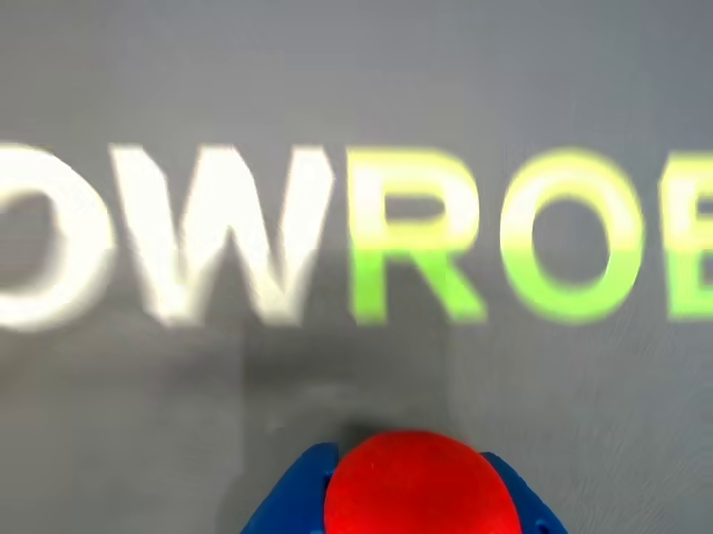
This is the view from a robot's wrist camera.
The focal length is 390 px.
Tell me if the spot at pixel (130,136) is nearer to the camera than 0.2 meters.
Yes.
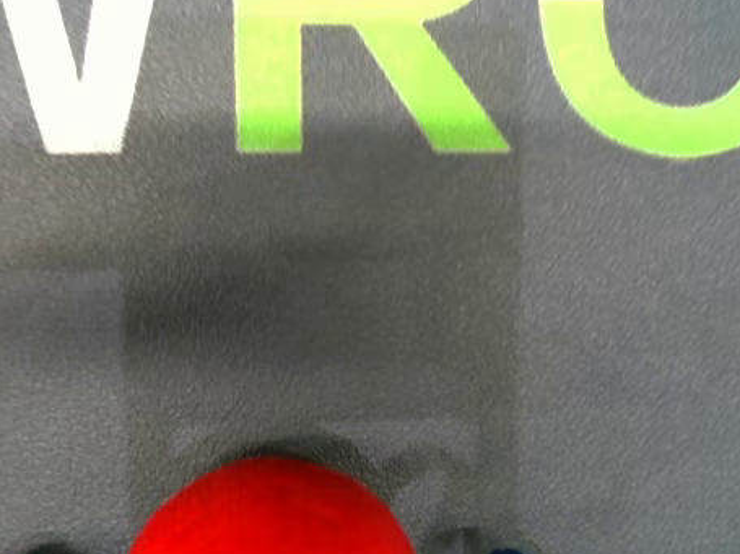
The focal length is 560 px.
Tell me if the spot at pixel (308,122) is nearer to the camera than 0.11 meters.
Yes.
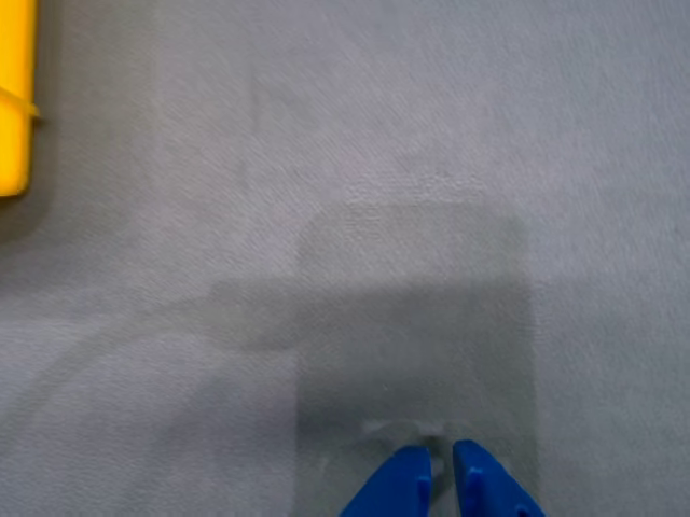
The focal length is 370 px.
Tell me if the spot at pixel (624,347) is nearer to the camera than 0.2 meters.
Yes.
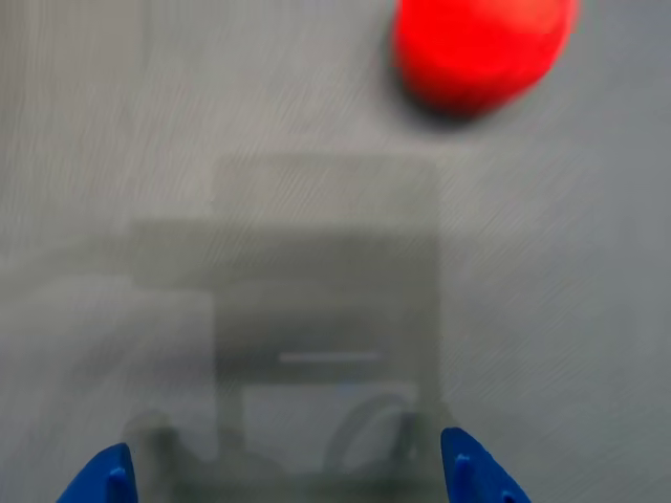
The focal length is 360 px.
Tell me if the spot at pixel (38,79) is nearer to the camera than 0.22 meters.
Yes.
